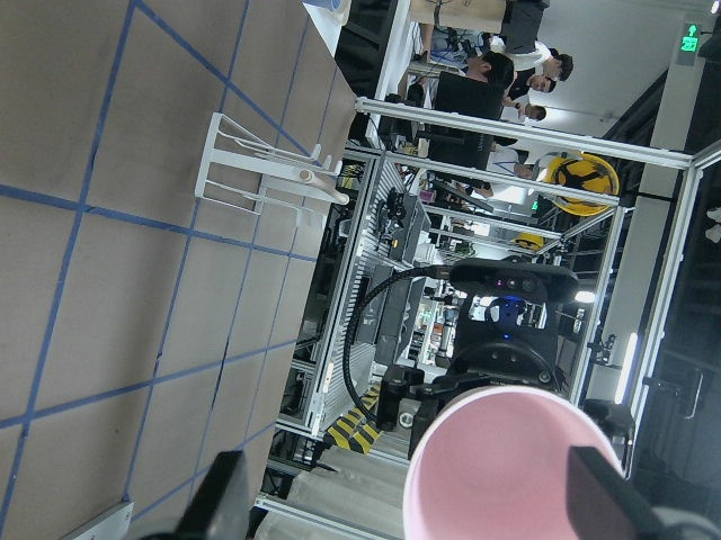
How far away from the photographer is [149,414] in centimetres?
82.9

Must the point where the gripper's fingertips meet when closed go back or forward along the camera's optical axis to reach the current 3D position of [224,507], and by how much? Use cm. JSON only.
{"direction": "back", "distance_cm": 3.7}

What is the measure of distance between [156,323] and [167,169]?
0.762ft

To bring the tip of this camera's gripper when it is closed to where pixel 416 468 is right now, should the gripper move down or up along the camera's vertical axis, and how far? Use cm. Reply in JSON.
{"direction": "down", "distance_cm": 2.9}

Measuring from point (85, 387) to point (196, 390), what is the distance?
0.32m

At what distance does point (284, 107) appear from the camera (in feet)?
3.45

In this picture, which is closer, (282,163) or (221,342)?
(282,163)

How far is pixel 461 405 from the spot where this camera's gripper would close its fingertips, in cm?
9.0

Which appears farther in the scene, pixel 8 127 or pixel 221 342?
pixel 221 342

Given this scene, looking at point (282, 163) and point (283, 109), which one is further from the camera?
point (283, 109)

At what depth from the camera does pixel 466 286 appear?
37.3cm

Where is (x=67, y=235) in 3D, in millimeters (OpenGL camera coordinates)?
(-324, 40, -570)

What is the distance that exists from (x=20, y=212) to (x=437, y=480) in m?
0.47

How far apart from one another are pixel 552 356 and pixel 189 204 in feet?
2.03

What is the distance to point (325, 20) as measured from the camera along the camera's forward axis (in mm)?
1233

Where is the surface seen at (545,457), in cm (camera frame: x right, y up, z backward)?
(8.7, -8.9, -25.1)

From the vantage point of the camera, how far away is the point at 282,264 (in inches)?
49.46

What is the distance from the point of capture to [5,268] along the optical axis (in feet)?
1.65

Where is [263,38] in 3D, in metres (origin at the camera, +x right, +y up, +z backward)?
(-0.172, 0.400, -0.894)

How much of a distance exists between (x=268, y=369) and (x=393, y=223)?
122.7cm

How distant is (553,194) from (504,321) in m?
1.63

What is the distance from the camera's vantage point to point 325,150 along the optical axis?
1357mm

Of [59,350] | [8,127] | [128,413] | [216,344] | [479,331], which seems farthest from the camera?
[216,344]

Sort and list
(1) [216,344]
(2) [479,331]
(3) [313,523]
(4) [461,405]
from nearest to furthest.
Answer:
(4) [461,405], (2) [479,331], (1) [216,344], (3) [313,523]

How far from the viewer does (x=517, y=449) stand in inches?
10.11

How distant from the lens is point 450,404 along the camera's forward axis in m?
0.26

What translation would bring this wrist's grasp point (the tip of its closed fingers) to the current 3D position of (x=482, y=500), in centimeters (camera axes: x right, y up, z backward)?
(4.6, -5.4, -9.4)
